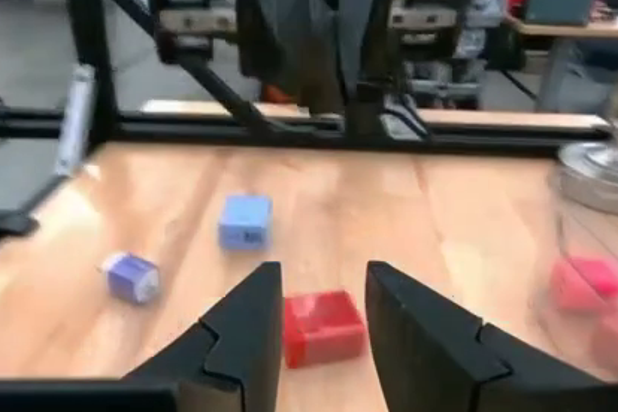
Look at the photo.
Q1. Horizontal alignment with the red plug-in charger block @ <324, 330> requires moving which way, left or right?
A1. My answer: right.

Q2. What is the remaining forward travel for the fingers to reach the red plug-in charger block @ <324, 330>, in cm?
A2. About 18 centimetres.

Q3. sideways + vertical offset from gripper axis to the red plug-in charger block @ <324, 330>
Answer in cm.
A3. It's 2 centimetres right and 14 centimetres down in the gripper's frame.

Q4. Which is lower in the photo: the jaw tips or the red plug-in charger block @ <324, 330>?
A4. The red plug-in charger block @ <324, 330> is lower in the photo.

